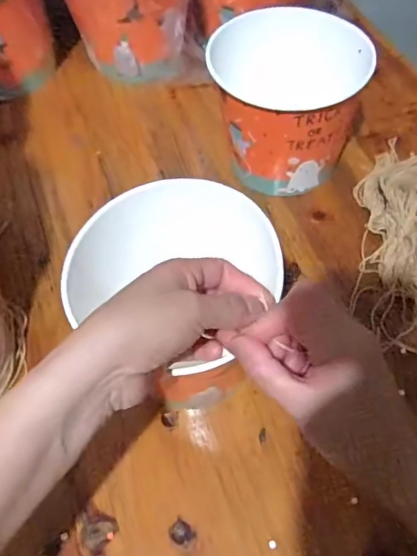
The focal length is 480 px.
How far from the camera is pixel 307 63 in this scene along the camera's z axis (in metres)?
0.484

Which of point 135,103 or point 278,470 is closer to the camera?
point 278,470

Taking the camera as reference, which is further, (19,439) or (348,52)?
(348,52)

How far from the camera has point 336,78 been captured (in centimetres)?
46.6

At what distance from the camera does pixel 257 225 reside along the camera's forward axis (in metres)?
0.375

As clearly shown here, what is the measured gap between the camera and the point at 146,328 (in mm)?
248

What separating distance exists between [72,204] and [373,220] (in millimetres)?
344

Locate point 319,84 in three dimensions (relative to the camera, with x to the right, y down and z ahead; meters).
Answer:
(0.107, -0.184, 0.464)

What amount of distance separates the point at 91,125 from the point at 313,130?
0.321 metres

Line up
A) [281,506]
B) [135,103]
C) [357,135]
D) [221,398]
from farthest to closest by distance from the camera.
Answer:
[135,103] → [357,135] → [221,398] → [281,506]

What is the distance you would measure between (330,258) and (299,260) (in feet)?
0.110

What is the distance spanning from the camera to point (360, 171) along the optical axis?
22.49 inches

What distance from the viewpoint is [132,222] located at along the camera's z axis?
1.273 ft

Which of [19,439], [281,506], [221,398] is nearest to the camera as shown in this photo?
[19,439]

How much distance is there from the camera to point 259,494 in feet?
1.291

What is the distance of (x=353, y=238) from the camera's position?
0.518m

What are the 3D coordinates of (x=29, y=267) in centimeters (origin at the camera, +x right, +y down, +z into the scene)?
(-19.1, -1.0, 53.1)

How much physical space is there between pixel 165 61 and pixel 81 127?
14.5 centimetres

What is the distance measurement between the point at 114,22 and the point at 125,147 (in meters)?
0.154

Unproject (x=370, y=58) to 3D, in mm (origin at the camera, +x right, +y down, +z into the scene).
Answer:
(160, -214, 474)

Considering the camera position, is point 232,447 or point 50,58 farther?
point 50,58

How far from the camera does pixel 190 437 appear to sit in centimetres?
42.4

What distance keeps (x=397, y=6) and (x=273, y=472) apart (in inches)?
44.00
